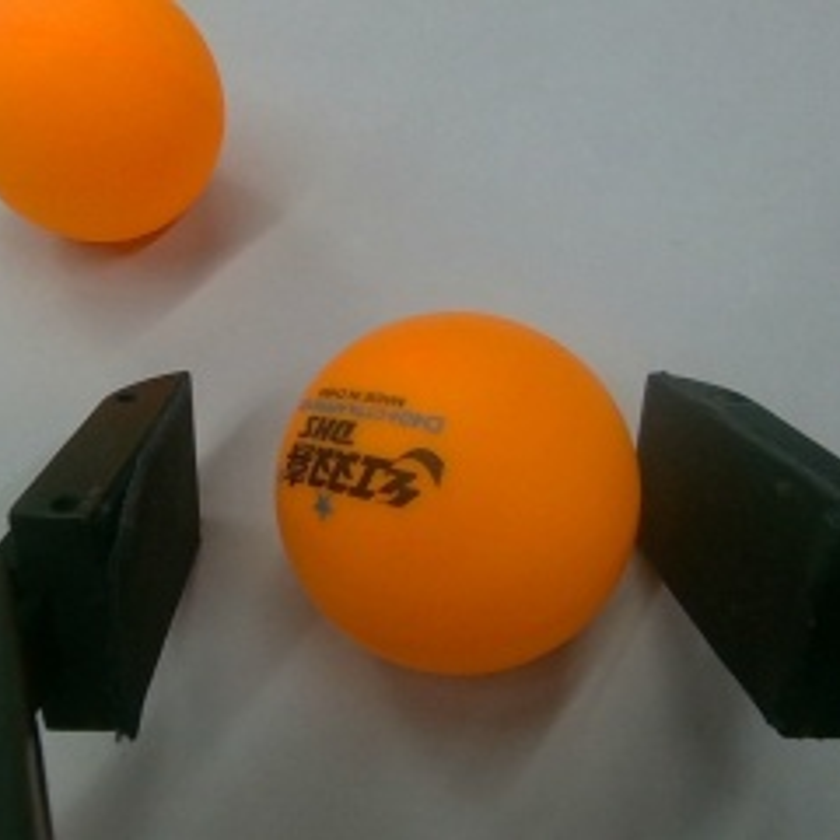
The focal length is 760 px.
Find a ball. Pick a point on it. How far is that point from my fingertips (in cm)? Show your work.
Where the fingertips would meet: pixel (407, 433), depth ≈ 11.2 cm
Ball: pixel (460, 463), depth ≈ 6.3 cm
Forward = object depth - fingertip depth = 6.3 - 11.2 = -4.9 cm
Right of the fingertips ≈ 0.0 cm
Down from the fingertips ≈ 0.2 cm
Straight-line distance = √(forward² + right² + down²) = √((-4.9)² + 0.0² + 0.2²) = 4.9 cm
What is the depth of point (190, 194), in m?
0.12
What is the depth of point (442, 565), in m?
0.06
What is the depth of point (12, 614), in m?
0.06
